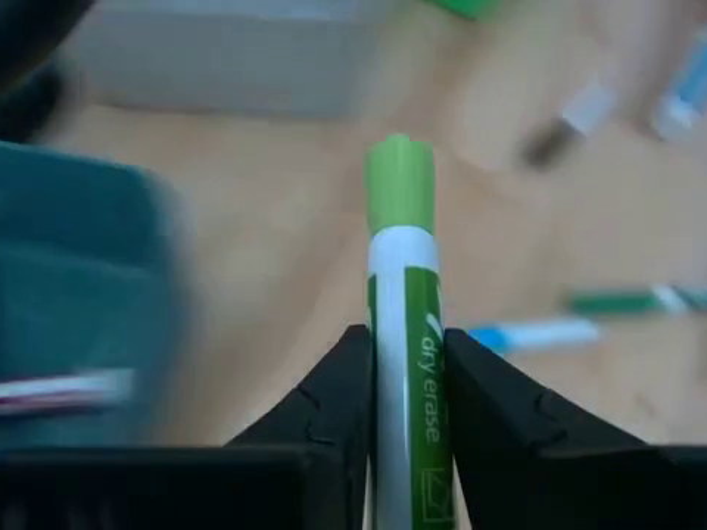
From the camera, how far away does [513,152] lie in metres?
0.30

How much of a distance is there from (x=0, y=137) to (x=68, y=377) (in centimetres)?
15.7

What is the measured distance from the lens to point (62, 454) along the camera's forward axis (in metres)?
0.04

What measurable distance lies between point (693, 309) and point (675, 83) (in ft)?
0.57

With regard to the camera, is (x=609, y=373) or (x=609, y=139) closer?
(x=609, y=373)

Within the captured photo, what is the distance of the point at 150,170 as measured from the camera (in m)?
0.29

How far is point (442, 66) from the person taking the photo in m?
0.33

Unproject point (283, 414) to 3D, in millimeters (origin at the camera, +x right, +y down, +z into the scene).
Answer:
(-10, 21, 67)

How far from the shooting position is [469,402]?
79 mm

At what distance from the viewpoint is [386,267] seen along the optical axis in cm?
9.9

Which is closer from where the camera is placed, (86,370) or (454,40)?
(86,370)

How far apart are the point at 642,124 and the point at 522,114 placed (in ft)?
0.26

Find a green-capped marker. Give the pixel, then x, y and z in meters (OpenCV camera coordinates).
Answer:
(398,308), at (0.009, 0.009, 0.094)

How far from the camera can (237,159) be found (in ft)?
0.97

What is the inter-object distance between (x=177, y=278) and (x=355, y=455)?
217 millimetres

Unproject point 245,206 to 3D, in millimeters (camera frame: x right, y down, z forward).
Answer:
(-63, -34, 280)

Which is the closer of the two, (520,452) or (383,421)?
(520,452)

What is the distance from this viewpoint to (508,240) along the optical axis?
27.0 centimetres
